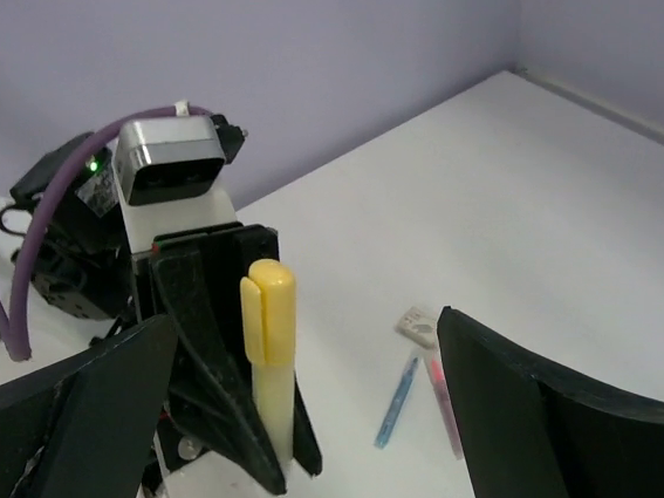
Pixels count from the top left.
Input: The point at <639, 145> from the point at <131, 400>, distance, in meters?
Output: 0.768 meters
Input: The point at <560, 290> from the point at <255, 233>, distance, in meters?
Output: 0.436 meters
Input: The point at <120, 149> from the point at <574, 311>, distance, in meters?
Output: 0.500 meters
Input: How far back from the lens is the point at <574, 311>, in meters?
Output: 0.523 meters
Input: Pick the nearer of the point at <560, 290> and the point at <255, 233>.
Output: the point at <255, 233>
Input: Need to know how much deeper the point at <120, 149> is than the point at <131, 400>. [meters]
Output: 0.091 meters
